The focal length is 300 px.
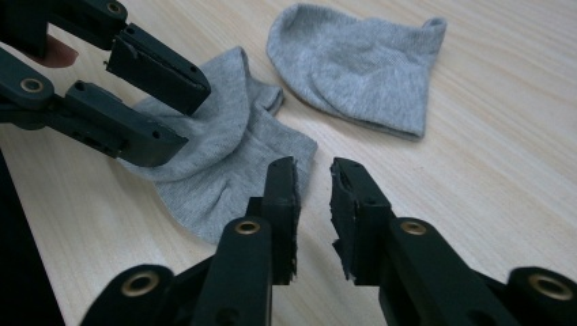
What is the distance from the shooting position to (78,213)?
0.140 m

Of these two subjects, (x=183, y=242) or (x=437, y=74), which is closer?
(x=183, y=242)

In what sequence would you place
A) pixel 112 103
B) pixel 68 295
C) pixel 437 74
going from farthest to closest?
pixel 437 74 → pixel 68 295 → pixel 112 103

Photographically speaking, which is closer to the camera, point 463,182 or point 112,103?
point 112,103

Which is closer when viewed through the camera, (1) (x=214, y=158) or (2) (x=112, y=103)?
(2) (x=112, y=103)

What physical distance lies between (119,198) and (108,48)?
69mm

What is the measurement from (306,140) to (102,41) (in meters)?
0.097

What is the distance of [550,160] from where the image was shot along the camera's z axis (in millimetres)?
144

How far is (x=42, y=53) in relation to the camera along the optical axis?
123 mm

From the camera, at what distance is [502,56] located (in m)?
0.180

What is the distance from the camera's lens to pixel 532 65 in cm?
17.5

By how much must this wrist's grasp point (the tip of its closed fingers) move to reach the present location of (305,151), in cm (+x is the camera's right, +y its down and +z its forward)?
(0.0, -1.2, 2.9)

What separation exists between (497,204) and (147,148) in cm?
15.2

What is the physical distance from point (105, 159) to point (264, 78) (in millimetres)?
99

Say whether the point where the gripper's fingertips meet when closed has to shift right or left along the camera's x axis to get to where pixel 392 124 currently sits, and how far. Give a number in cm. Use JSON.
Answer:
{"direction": "right", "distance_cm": 4.2}

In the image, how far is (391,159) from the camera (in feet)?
0.486

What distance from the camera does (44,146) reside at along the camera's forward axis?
161 mm

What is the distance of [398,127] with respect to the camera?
145mm

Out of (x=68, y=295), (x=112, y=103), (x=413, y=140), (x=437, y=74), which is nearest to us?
(x=112, y=103)

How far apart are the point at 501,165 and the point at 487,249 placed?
0.148ft

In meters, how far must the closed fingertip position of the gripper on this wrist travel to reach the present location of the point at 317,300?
0.049

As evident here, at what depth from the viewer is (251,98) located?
0.150m

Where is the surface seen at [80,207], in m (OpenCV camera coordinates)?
(-0.100, 0.022, 0.142)

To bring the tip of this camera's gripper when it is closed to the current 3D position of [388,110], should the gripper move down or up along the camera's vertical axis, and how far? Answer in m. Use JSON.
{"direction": "up", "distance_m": 0.032}

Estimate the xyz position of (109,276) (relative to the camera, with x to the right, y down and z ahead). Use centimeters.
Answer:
(-7.7, 4.9, 12.6)

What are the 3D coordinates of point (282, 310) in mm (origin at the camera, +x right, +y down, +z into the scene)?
(-2, 59, 117)

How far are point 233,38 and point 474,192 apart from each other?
0.168 meters
